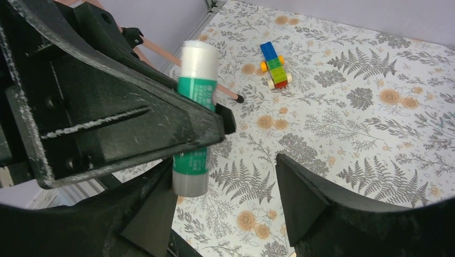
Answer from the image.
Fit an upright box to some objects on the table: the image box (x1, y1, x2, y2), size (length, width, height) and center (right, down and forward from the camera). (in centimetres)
- colorful toy block car: [260, 42, 292, 89]; [12.9, 6.2, 4.9]; [12.5, -16.5, 62.2] cm

